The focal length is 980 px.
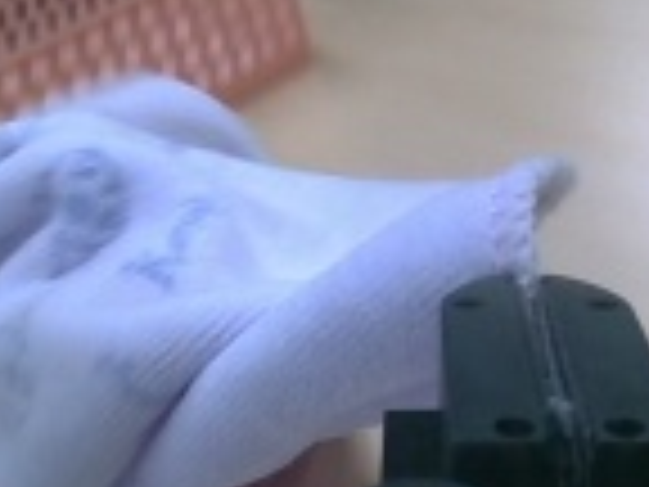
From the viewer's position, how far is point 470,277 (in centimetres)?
12.4

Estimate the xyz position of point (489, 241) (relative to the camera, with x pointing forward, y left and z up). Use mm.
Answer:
(125, -21, 0)

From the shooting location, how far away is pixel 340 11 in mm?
631

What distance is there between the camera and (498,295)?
10.6cm

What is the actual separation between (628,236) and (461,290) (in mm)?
281

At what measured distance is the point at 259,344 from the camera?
12.8cm

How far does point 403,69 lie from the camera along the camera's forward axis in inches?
21.13

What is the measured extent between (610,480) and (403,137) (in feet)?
1.355

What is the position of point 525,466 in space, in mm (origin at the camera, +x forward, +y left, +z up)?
(75, -16, -17)

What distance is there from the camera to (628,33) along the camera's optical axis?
19.75 inches

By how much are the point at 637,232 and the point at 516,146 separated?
90mm

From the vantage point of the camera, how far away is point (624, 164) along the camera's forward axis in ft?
1.344

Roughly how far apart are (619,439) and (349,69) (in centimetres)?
49.4

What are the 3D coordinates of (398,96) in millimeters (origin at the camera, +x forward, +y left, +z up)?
(512, -40, 76)

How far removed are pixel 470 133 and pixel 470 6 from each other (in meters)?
0.147

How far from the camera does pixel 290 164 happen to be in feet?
1.605

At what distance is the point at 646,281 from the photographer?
0.347m
